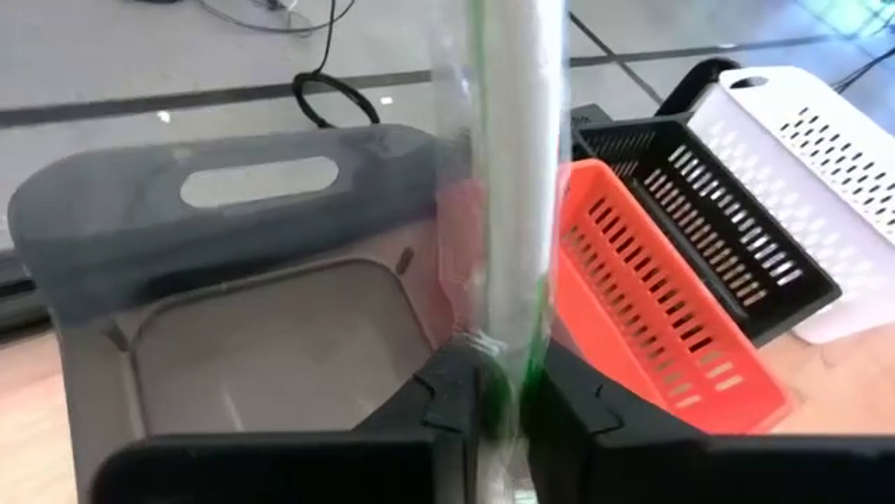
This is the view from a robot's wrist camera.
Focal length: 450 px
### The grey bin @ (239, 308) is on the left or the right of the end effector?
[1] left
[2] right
[1] left

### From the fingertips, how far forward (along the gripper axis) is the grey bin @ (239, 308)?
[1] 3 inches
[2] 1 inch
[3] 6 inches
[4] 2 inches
[1] 3 inches

